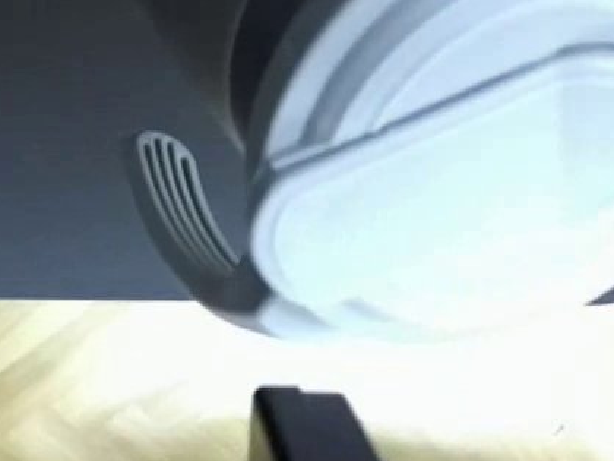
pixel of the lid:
(x=472, y=163)
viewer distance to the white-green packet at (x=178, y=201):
not found
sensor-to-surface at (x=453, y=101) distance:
16.8cm
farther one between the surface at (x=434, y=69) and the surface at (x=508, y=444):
the surface at (x=508, y=444)
